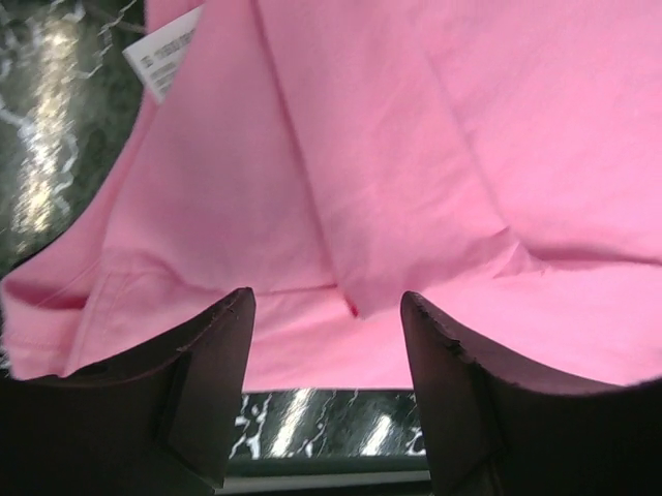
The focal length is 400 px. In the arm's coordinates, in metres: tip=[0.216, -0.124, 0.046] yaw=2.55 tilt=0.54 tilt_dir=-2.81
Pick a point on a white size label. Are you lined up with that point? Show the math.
White size label: pixel (155, 57)
Spot straight below the gripper: (301, 264)
Error right in the image ≈ -0.048 m
Error up in the image ≈ 0.082 m
Image right, in the arm's axes = (cos(yaw), sin(yaw)) = (cos(2.55), sin(2.55)) = (-0.830, 0.558)
Image up, in the arm's axes = (-sin(yaw), cos(yaw)) = (-0.558, -0.830)
Move = error right × image right + error up × image up = -0.048 × (-0.830, 0.558) + 0.082 × (-0.558, -0.830) = (-0.006, -0.095) m
New position = tip + move = (0.216, -0.124) + (-0.006, -0.095) = (0.210, -0.219) m
Distance to move = √((-0.006)² + (-0.095)²) = 0.095 m
Lined up (within 0.02 m)? 0.095 ≥ 0.02, so no
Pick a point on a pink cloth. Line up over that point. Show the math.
Pink cloth: pixel (357, 154)
Spot straight below the gripper: (301, 264)
Error right in the image ≈ 0.025 m
Error up in the image ≈ 0.047 m
Image right, in the arm's axes = (cos(yaw), sin(yaw)) = (cos(2.55), sin(2.55)) = (-0.830, 0.558)
Image up, in the arm's axes = (-sin(yaw), cos(yaw)) = (-0.558, -0.830)
Move = error right × image right + error up × image up = 0.025 × (-0.830, 0.558) + 0.047 × (-0.558, -0.830) = (-0.047, -0.025) m
New position = tip + move = (0.216, -0.124) + (-0.047, -0.025) = (0.169, -0.149) m
Distance to move = √((-0.047)² + (-0.025)²) = 0.053 m
Already lined up (within 0.02 m)? 0.053 ≥ 0.02, so no
